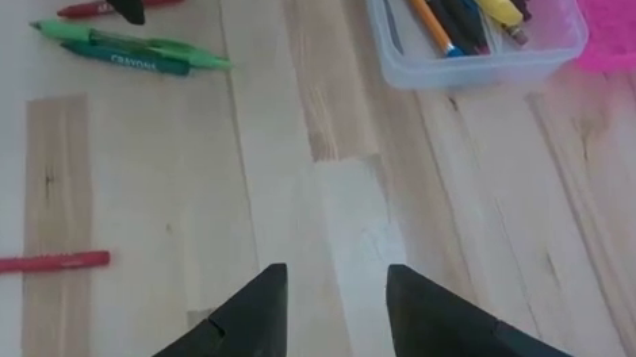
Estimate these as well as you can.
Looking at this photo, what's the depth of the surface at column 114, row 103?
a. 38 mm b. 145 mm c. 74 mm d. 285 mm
d

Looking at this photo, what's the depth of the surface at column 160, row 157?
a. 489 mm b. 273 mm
b

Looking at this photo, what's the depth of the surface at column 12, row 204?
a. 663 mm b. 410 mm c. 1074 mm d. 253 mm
d

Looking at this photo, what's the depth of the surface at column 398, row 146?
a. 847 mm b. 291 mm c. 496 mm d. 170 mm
b

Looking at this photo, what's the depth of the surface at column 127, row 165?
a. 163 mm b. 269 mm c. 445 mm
b

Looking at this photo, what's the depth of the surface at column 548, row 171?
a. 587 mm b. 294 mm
b

